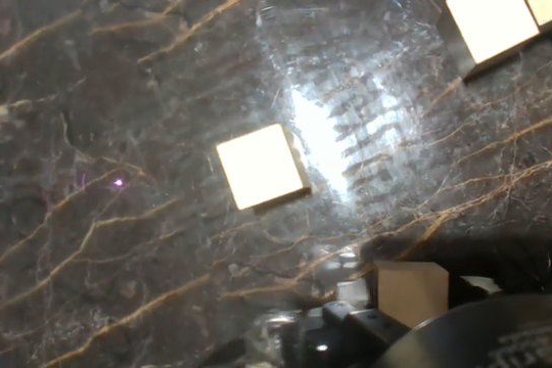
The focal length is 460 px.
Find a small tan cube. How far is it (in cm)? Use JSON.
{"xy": [260, 156], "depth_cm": 19.8}
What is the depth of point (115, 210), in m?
0.231
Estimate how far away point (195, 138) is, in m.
0.230
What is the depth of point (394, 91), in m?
0.226
